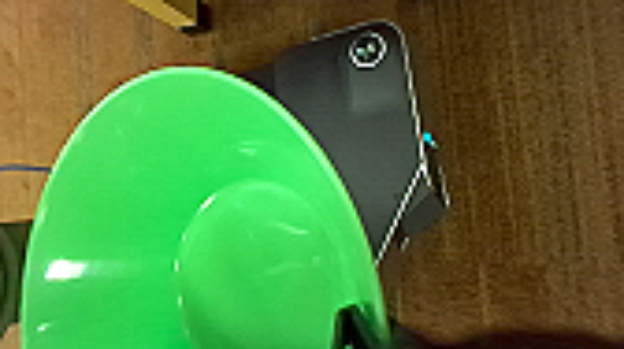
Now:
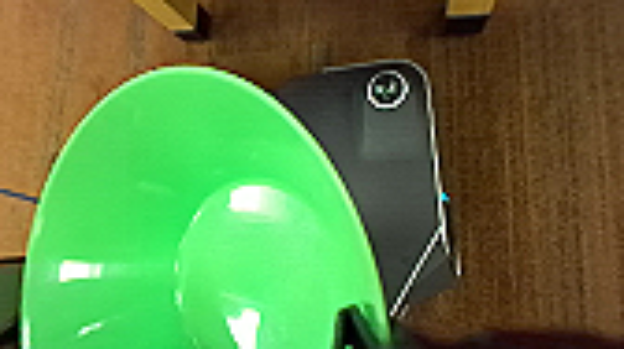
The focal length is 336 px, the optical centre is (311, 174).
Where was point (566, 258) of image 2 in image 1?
[560, 195]
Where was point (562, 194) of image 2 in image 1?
[554, 136]
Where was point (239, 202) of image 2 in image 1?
hidden
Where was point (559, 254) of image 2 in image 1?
[553, 192]
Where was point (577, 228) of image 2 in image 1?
[570, 166]
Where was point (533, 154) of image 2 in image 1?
[524, 102]
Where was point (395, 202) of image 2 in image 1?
[386, 160]
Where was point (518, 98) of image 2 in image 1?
[506, 49]
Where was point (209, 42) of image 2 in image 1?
[213, 33]
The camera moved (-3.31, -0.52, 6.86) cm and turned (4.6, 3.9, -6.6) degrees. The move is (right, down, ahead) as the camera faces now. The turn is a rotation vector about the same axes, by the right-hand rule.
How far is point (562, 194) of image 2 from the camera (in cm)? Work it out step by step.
In image 1: (554, 136)
Lens distortion: small
Without the rotation = (554, 136) rotated by (-4.6, -3.9, 6.6) degrees = (521, 190)
Parallax in x = 521 - 562 = -41 px
Pixels from centre = 521 - 311 = 210 px
Depth = (focal length * move right - pixels from centre * move ahead) / parallax = (336 * (-3.31) - 210 * 6.86) / (-41) = (-1112.16 - 1440.6) / (-41) = -2552.76 / (-41) = 62.3 cm
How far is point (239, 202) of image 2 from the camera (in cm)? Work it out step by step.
In image 1: hidden, so can't triangulate
Depth by eye: about 18.1 cm
